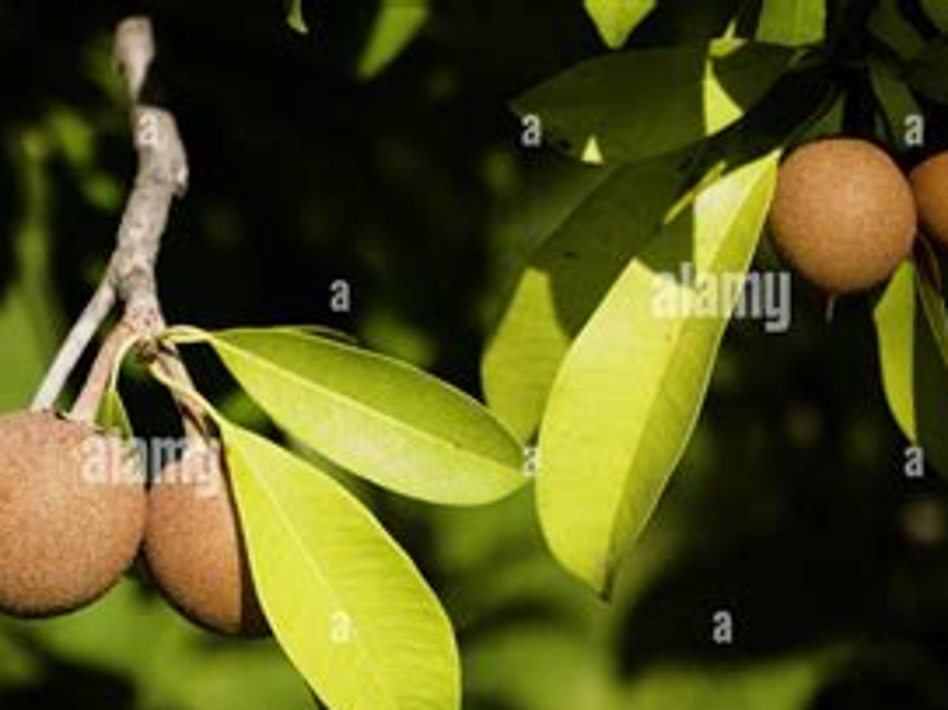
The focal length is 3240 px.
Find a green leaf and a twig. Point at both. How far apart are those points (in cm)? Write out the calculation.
Green leaf: pixel (641, 379), depth ≈ 83.1 cm
Twig: pixel (82, 334), depth ≈ 77.2 cm
Difference across the image ≈ 14.2 cm
Depth difference = 83.1 − 77.2 = 5.9 cm
Straight-line distance = √(difference across the image² + depth difference²) = √(14.2² + 5.9²) = 15.4 cm
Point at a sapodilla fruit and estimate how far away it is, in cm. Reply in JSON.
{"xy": [40, 512], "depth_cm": 77.1}
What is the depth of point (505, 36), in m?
1.000
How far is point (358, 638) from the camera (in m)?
0.791
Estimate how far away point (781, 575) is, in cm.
124.2
